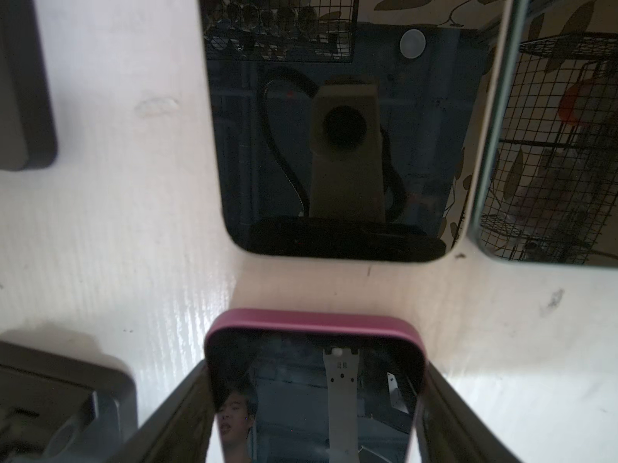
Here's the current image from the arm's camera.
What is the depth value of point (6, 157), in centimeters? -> 8.2
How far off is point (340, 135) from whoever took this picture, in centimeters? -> 6.8
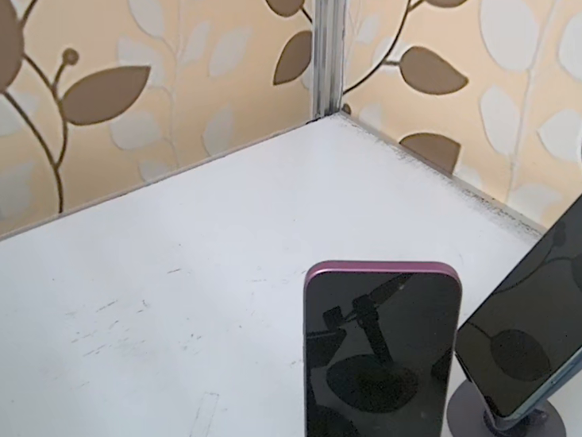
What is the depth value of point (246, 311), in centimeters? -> 49.0
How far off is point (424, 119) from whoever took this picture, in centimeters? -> 70.3
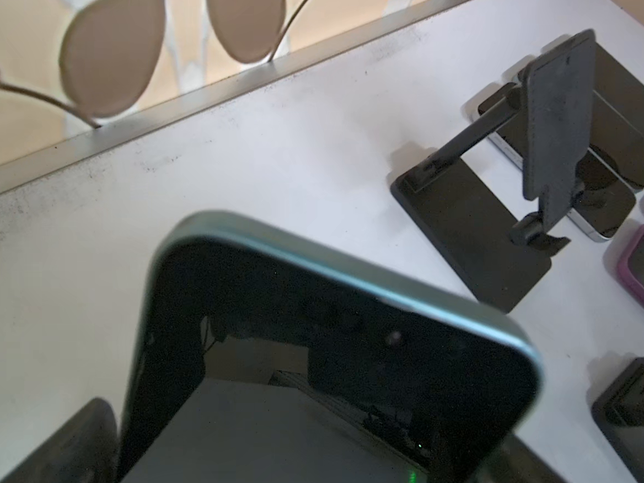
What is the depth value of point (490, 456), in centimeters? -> 8.1
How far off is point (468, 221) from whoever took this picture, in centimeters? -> 28.8
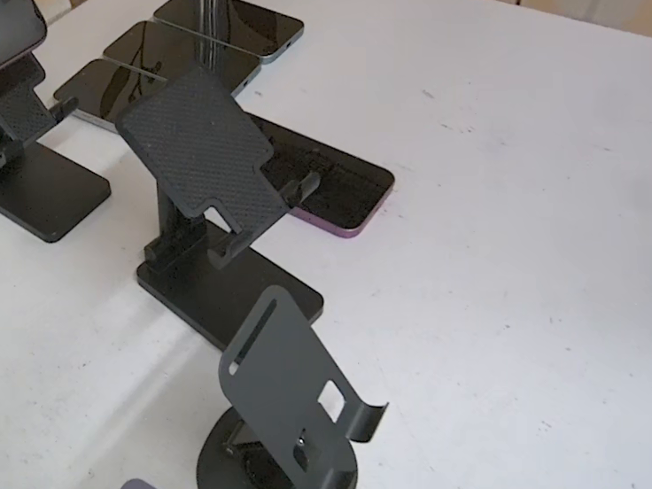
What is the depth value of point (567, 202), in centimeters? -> 48.5
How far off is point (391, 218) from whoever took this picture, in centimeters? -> 46.0
